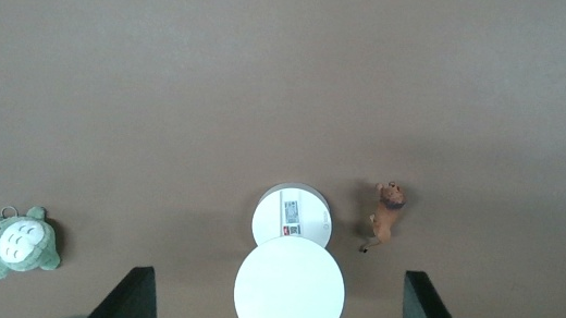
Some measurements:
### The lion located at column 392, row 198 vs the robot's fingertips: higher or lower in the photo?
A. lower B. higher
B

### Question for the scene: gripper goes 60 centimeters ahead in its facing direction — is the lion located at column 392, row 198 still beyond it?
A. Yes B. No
B

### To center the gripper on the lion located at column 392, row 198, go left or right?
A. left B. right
B

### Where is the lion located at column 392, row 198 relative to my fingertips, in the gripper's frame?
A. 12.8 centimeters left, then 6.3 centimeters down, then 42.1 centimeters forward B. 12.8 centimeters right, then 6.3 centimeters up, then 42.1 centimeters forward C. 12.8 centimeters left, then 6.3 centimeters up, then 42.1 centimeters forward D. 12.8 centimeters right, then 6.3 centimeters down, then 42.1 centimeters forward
D

